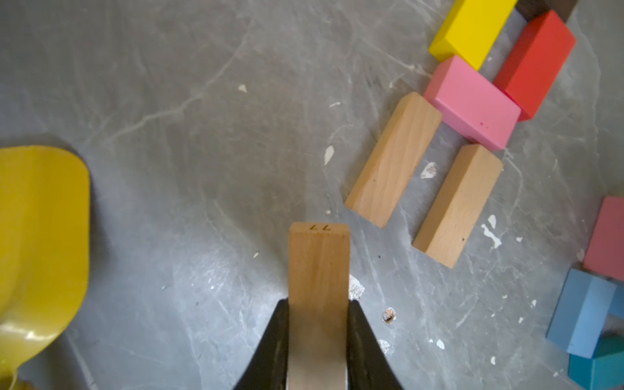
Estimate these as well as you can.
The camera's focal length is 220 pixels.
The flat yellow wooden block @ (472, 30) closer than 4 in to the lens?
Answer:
No
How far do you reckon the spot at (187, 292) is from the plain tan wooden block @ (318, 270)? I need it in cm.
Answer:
That's roughly 9.1 cm.
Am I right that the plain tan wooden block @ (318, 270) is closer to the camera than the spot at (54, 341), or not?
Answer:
Yes
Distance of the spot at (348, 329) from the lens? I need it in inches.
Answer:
The depth is 3.0 in.
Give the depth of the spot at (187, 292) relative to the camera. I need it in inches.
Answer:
Around 4.9 in.
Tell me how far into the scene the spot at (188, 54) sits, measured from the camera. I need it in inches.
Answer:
Its depth is about 4.5 in.
